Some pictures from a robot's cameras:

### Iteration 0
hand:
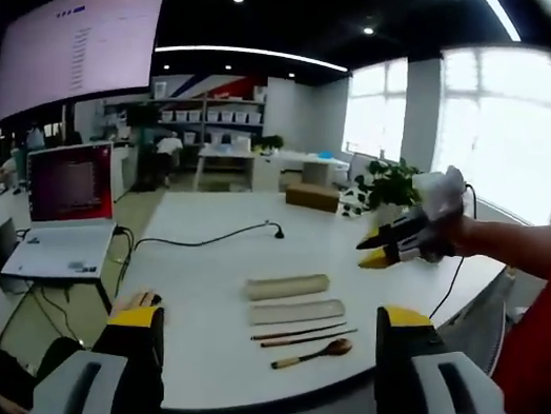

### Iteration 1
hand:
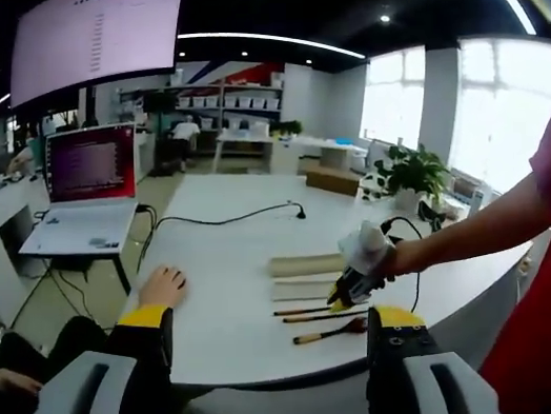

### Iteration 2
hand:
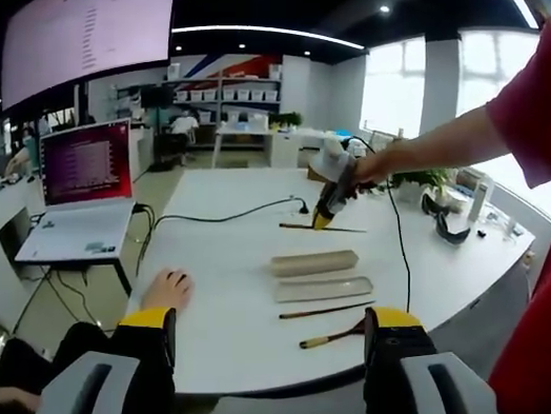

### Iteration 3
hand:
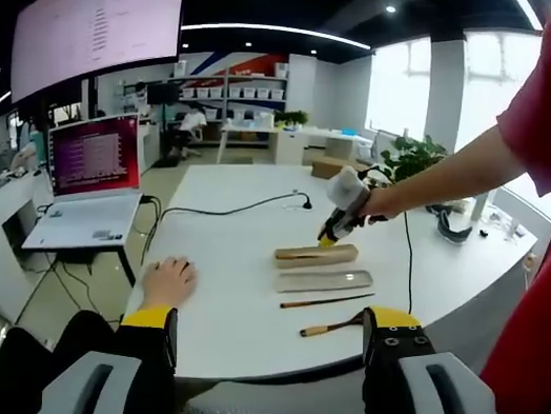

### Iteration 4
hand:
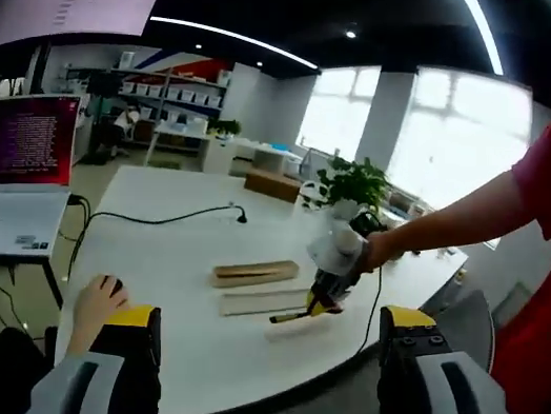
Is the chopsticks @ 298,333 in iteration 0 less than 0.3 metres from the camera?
No.
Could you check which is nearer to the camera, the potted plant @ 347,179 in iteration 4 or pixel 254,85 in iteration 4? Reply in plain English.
Should be the potted plant @ 347,179 in iteration 4.
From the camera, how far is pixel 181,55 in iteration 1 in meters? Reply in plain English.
I'd estimate 4.71 metres.
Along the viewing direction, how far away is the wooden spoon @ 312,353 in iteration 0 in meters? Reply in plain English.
It's roughly 0.38 metres from the lens.
